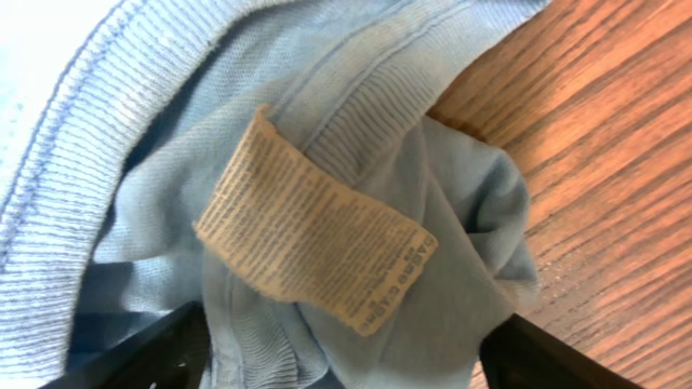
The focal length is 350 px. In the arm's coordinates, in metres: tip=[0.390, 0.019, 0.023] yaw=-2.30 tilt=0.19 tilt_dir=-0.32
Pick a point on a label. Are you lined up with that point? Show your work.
Label: pixel (359, 250)
Going straight down, the gripper lands at: (342, 321)
Gap right in the image ≈ 0.004 m
Gap up in the image ≈ 0.022 m
Image right, in the arm's axes = (cos(yaw), sin(yaw)) = (cos(-2.30), sin(-2.30)) = (-0.666, -0.746)
Image up, in the arm's axes = (-sin(yaw), cos(yaw)) = (0.746, -0.666)
Move = gap right × image right + gap up × image up = 0.004 × (-0.666, -0.746) + 0.022 × (0.746, -0.666) = (0.014, -0.018) m
Target = tip + move = (0.390, 0.019) + (0.014, -0.018) = (0.404, 0.001) m
Distance to move = √(0.014² + (-0.018)²) = 0.023 m
Lined up (within 0.02 m)? 0.023 ≥ 0.02, so no
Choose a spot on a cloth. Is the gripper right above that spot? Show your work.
Cloth: pixel (351, 64)
Going straight down, the gripper lands at: (342, 321)
Gap right in the image ≈ 0.001 m
Gap up in the image ≈ 0.067 m
Image right, in the arm's axes = (cos(yaw), sin(yaw)) = (cos(-2.30), sin(-2.30)) = (-0.666, -0.746)
Image up, in the arm's axes = (-sin(yaw), cos(yaw)) = (0.746, -0.666)
Move = gap right × image right + gap up × image up = 0.001 × (-0.666, -0.746) + 0.067 × (0.746, -0.666) = (0.049, -0.045) m
Target = tip + move = (0.390, 0.019) + (0.049, -0.045) = (0.439, -0.026) m
Distance to move = √(0.049² + (-0.045)²) = 0.067 m
Lined up (within 0.02 m)? 0.067 ≥ 0.02, so no
